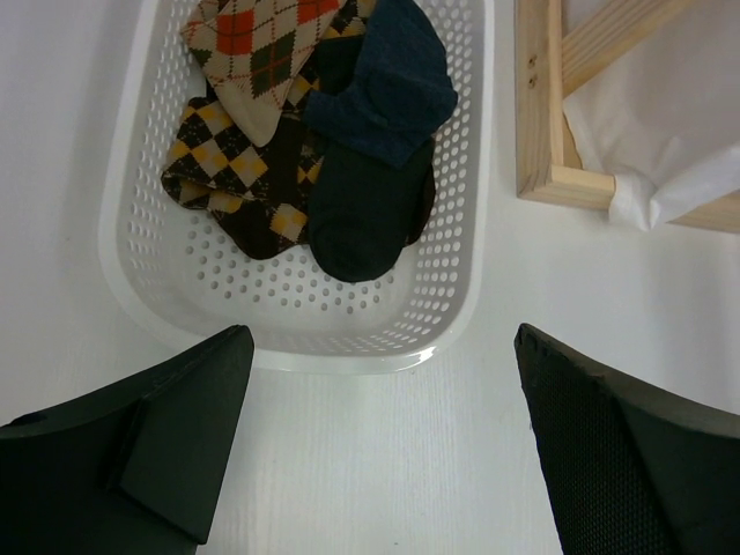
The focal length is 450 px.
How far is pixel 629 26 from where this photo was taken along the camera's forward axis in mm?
342

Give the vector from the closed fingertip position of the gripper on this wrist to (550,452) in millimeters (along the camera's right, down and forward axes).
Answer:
(45, 27, -31)

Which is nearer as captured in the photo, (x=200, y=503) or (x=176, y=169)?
(x=200, y=503)

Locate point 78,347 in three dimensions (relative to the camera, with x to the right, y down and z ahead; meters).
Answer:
(-0.207, 0.048, 0.311)

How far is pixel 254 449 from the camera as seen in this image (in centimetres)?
33.5

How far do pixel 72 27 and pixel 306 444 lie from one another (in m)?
0.366

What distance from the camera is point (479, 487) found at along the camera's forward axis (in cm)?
38.0

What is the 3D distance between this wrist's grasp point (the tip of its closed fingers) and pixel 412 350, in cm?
14.7

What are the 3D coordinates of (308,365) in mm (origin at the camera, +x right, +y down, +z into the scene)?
(-41, 52, 270)

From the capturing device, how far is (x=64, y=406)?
3.32 inches

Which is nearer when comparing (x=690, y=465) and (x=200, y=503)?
(x=690, y=465)

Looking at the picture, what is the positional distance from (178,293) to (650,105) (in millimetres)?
425

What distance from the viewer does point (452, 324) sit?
0.993ft

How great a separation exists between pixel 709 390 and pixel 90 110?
63.0 cm

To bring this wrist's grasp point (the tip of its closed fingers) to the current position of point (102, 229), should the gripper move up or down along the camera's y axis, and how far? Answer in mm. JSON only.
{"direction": "up", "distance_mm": 46}

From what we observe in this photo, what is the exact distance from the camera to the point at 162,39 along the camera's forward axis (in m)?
0.290

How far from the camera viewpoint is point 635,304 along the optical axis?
18.02 inches

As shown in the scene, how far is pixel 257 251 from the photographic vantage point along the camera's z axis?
13.50 inches

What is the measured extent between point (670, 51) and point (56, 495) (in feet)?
1.530

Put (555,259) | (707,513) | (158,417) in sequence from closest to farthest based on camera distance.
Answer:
(707,513)
(158,417)
(555,259)

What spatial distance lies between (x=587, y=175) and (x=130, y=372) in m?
0.405

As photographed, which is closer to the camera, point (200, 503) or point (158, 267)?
point (200, 503)

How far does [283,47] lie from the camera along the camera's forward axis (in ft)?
1.153

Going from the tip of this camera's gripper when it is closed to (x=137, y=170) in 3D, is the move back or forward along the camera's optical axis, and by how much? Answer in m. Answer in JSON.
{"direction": "forward", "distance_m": 0.128}

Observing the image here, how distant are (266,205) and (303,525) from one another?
9.62 inches

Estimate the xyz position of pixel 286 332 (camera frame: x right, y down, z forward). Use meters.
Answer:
(-0.069, 0.041, 0.346)

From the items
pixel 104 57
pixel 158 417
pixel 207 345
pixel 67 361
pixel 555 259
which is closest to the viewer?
pixel 158 417
